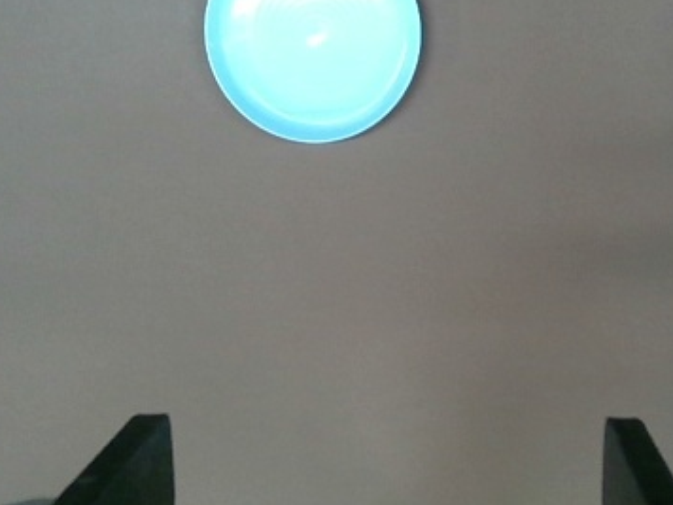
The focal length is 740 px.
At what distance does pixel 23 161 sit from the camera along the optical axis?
705mm

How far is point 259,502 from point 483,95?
17.95 inches

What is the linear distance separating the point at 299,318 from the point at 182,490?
0.222 metres

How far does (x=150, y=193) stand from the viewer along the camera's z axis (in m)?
0.694

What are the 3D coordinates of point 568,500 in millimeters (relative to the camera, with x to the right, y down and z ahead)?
(226, 241, 714)

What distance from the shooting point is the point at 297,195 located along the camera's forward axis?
26.41 inches

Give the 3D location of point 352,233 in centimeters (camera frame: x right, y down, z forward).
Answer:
(1.6, -1.8, 67.2)

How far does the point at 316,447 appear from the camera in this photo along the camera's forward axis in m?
0.740

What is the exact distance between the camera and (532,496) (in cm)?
71.9

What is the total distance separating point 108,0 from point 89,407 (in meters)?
0.389

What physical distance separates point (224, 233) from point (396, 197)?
0.533 feet

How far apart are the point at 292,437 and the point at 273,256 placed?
0.601 ft

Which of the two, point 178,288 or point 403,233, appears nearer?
point 403,233

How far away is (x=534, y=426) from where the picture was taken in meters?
0.698

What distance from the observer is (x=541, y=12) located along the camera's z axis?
590 millimetres

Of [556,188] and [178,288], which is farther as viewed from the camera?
[178,288]

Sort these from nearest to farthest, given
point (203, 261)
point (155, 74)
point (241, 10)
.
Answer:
point (241, 10)
point (155, 74)
point (203, 261)

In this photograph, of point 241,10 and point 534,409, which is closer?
point 241,10

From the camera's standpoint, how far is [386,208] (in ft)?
2.168

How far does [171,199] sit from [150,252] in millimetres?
56

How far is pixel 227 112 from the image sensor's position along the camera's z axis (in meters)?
0.660

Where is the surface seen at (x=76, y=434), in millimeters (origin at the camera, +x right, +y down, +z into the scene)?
(-252, 176, 778)

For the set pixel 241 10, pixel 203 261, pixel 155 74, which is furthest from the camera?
pixel 203 261
